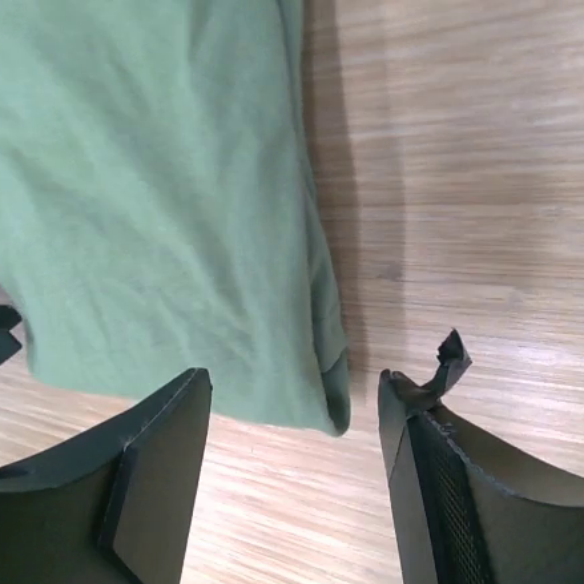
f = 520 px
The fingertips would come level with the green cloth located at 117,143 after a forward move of 11.3 cm.
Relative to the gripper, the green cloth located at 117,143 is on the left.
